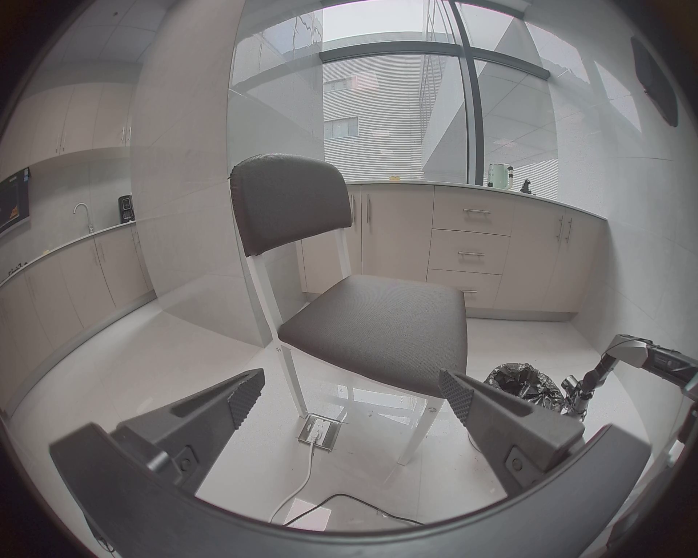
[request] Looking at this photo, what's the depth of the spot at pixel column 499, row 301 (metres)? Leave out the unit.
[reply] 0.945
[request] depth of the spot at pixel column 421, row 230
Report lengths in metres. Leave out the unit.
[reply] 0.925
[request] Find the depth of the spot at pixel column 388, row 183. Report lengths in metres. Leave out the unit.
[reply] 0.887
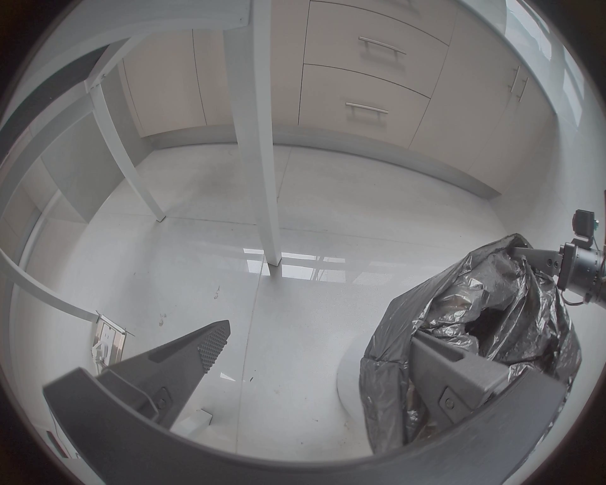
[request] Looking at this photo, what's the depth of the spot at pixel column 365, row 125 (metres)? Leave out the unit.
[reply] 0.500
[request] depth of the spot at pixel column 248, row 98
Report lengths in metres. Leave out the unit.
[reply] 0.093
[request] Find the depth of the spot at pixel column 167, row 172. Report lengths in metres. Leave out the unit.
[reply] 0.507
